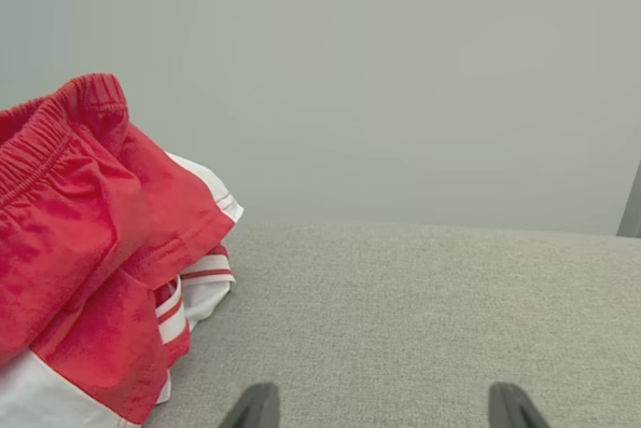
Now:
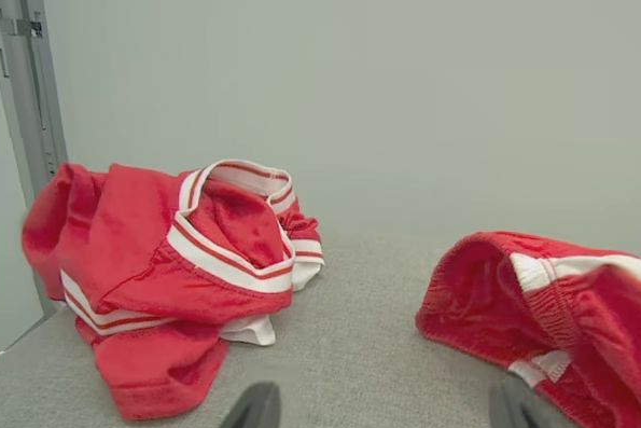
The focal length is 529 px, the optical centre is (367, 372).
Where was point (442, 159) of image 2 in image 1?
[383, 121]
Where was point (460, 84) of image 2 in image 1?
[392, 34]
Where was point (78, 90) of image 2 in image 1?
out of view
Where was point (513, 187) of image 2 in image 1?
[464, 143]
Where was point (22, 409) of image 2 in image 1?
out of view
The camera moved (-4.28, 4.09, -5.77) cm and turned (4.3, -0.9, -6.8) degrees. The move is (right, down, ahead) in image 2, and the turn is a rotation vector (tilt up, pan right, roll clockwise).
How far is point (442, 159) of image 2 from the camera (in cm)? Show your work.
In image 1: (383, 121)
Lens distortion: small
Without the rotation = (383, 121) rotated by (-4.3, 0.9, 6.8) degrees = (417, 172)
Parallax in x = 417 − 442 = -25 px
Pixels from centre = 417 − 367 = 50 px
Depth = (focal length × move right − pixels from centre × move ahead) ÷ parallax = (529 × (-4.28) − 50 × (-5.77)) ÷ (-25) = (-2264.12 − (-288.5)) ÷ (-25) = -1975.62 ÷ (-25) = 79.0 cm
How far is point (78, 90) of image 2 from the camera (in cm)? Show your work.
In image 1: out of view, so can't triangulate
Depth ≈ 80.3 cm
